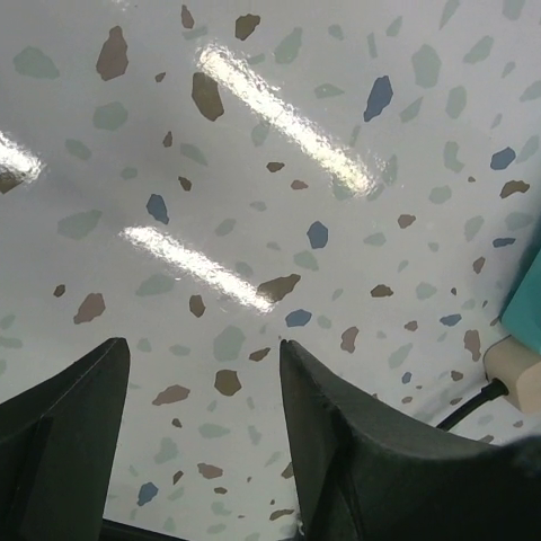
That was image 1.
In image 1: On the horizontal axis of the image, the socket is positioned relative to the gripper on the right.
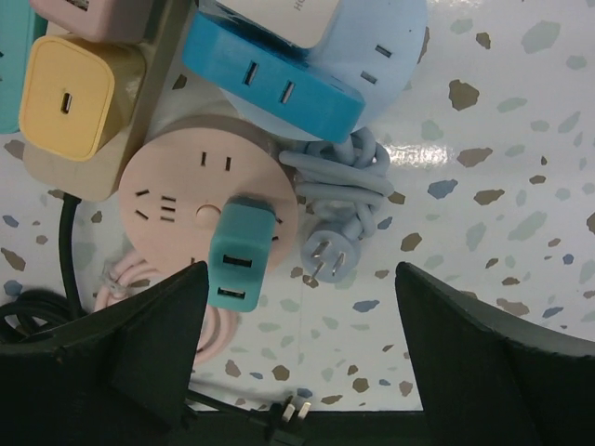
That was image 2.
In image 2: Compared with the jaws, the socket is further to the left in the image.
